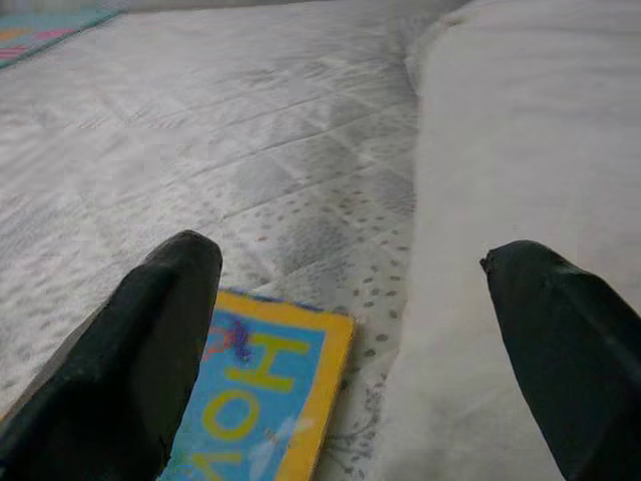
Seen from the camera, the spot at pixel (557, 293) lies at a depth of 72 mm.
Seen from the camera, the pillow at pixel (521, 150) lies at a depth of 200 mm.
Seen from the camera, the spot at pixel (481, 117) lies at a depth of 243 mm.
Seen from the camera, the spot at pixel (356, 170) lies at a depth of 458 mm.
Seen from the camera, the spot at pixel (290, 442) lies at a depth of 225 mm.
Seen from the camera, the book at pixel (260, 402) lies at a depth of 245 mm.
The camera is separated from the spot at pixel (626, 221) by 147 mm.
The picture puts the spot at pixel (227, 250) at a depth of 364 mm.
